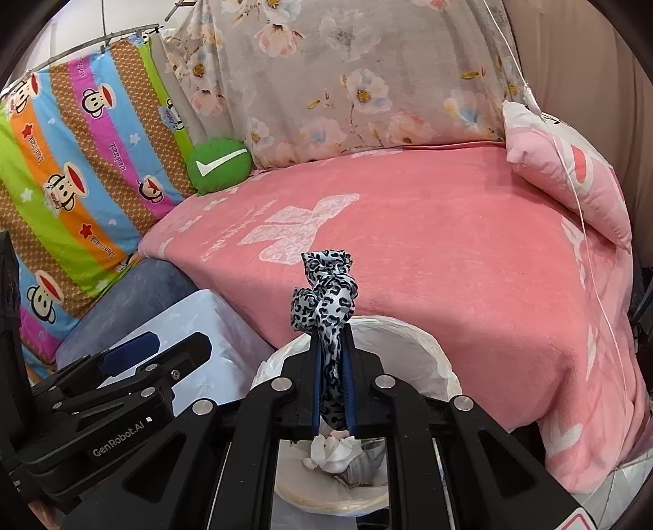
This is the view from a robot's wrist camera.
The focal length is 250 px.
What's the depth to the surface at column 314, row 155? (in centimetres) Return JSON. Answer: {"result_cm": 101.1}
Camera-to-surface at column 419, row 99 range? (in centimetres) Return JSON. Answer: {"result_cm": 62.2}
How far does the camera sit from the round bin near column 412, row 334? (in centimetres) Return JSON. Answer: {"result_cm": 28.9}
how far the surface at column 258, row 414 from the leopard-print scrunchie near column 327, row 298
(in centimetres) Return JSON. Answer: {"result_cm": 6.2}
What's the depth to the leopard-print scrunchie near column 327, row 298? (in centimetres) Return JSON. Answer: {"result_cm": 11.5}
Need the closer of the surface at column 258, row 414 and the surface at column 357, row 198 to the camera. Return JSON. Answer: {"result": "surface at column 258, row 414"}
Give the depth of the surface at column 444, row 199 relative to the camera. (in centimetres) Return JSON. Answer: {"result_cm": 45.6}
